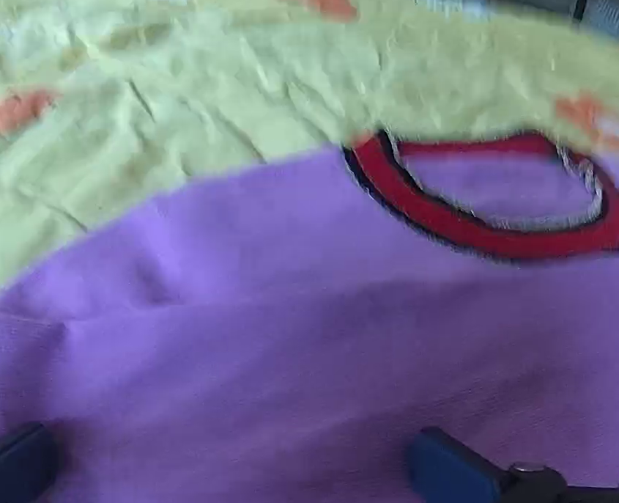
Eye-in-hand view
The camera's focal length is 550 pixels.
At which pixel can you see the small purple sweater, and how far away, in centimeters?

(313, 341), 16.6 centimeters

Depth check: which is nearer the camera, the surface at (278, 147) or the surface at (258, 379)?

the surface at (258, 379)

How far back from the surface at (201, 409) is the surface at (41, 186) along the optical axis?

8.0 centimeters

